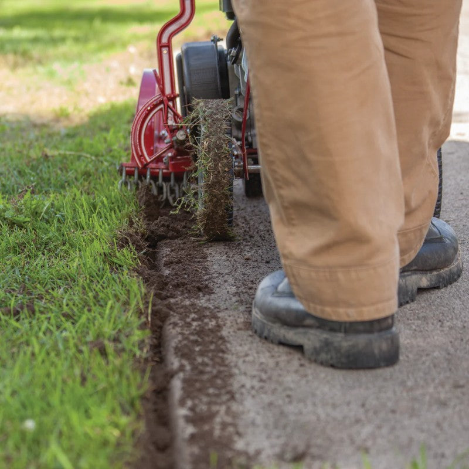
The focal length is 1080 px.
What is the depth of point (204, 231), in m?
2.45
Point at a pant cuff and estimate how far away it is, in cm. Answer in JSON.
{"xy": [346, 291], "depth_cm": 181.7}
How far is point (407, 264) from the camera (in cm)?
212.5
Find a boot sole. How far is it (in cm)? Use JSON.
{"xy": [333, 343], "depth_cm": 186.7}
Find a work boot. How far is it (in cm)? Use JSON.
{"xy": [321, 331], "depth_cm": 188.3}
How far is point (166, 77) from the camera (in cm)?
262.1
